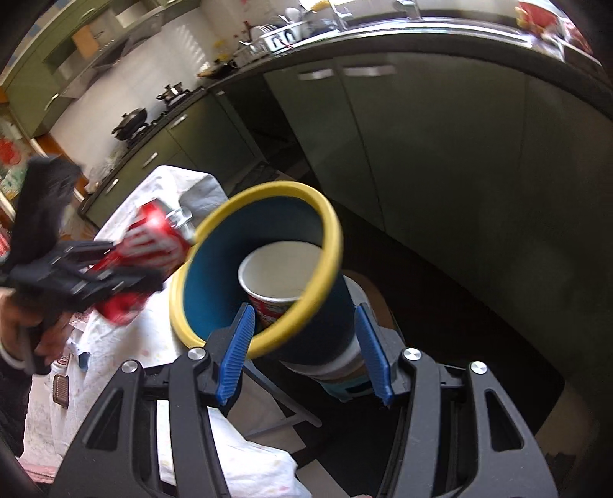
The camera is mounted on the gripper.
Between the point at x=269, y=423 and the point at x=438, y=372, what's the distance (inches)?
35.8
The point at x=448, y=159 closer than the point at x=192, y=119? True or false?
True.
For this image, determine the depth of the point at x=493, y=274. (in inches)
17.9
